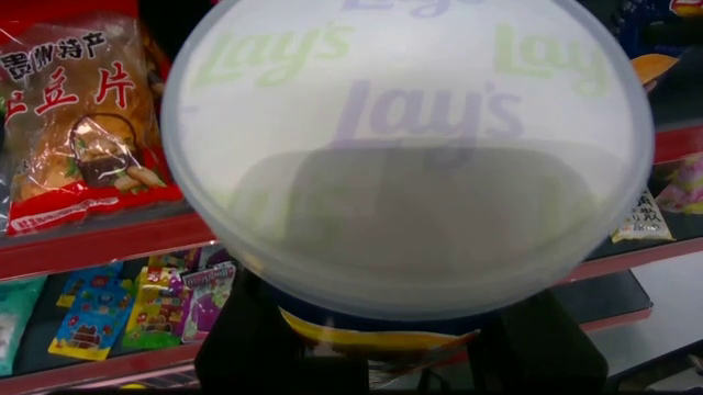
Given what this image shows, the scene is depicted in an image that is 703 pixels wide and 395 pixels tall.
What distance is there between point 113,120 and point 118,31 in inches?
4.22

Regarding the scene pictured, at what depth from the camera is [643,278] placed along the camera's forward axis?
1.164 meters

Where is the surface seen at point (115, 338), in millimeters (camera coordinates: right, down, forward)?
(-459, 264, 695)

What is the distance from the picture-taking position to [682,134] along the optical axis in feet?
1.253

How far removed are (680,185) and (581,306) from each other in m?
0.469

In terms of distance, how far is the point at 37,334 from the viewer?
72.6cm

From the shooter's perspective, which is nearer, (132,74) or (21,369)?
(132,74)

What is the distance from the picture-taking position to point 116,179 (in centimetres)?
35.1

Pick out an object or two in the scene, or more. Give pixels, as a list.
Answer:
- translucent white lid (406, 143)

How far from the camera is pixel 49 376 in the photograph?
68.5 cm

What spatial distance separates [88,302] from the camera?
2.384ft

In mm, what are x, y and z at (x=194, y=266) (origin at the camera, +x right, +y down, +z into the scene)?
(-335, 135, 768)

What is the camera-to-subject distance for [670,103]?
1.312 ft

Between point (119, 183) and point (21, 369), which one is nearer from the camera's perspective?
point (119, 183)

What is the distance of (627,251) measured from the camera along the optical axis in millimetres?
770

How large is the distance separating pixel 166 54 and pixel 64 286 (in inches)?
23.59

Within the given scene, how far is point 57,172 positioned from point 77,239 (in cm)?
6.9

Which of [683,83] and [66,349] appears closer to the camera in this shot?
[683,83]
